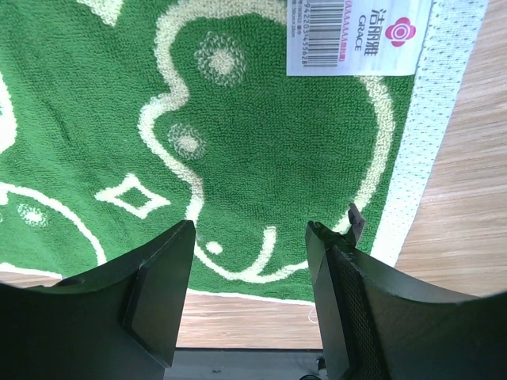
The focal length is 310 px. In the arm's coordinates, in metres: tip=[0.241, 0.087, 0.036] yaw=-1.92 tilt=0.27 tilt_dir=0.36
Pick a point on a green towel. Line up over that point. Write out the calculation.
Green towel: pixel (157, 114)
Spot straight below the gripper: (257, 194)
Offset right in the image ≈ -0.048 m
Offset up in the image ≈ 0.044 m
Image right, in the arm's axes = (cos(yaw), sin(yaw)) = (cos(-1.92), sin(-1.92)) = (-0.342, -0.940)
Image up, in the arm's axes = (-sin(yaw), cos(yaw)) = (0.940, -0.342)
Move = offset right × image right + offset up × image up = -0.048 × (-0.342, -0.940) + 0.044 × (0.940, -0.342) = (0.058, 0.030) m
Goal = tip + move = (0.241, 0.087) + (0.058, 0.030) = (0.299, 0.117) m
Length of the move = √(0.058² + 0.030²) = 0.065 m
Lined up before the move (within 0.02 m)? 0.065 ≥ 0.02, so no
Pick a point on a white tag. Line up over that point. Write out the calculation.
White tag: pixel (337, 37)
Spot straight below the gripper: (257, 194)
Offset right in the image ≈ 0.029 m
Offset up in the image ≈ 0.081 m
Image right, in the arm's axes = (cos(yaw), sin(yaw)) = (cos(-1.92), sin(-1.92)) = (-0.342, -0.940)
Image up, in the arm's axes = (-sin(yaw), cos(yaw)) = (0.940, -0.342)
Move = offset right × image right + offset up × image up = 0.029 × (-0.342, -0.940) + 0.081 × (0.940, -0.342) = (0.066, -0.055) m
Goal = tip + move = (0.241, 0.087) + (0.066, -0.055) = (0.307, 0.032) m
Length of the move = √(0.066² + (-0.055)²) = 0.086 m
Lined up before the move (within 0.02 m)? 0.086 ≥ 0.02, so no
